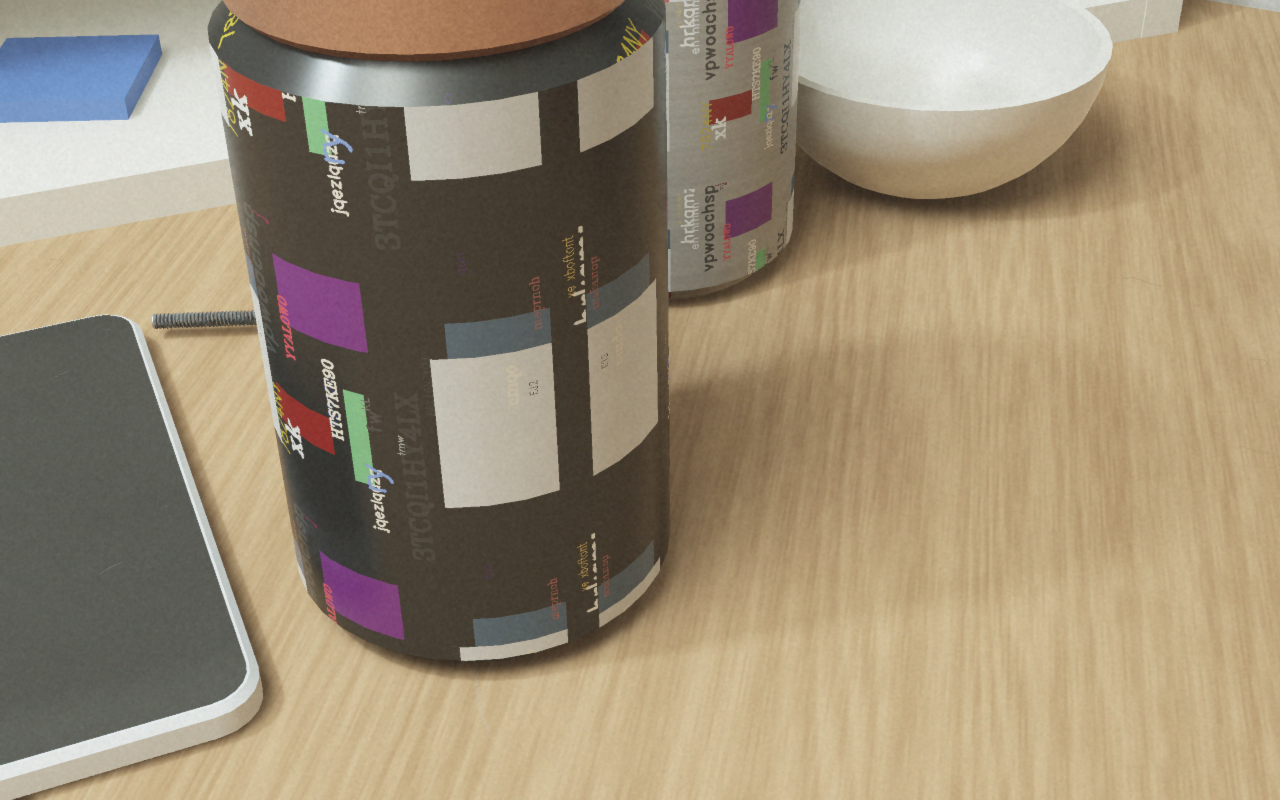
The tile at pixel (75,77) sits 50.0 cm from the camera.
From the lens, the bowl at pixel (943,73) is about 51.1 cm away.
The depth of the spot at pixel (852,18) is 50.8 cm.
The real-world distance between the bowl at pixel (943,73) and the spot at pixel (574,677) is approximately 26.1 cm.
From the lens, the spot at pixel (799,341) is about 41.5 cm away.
The spot at pixel (574,677) is at a depth of 32.2 cm.
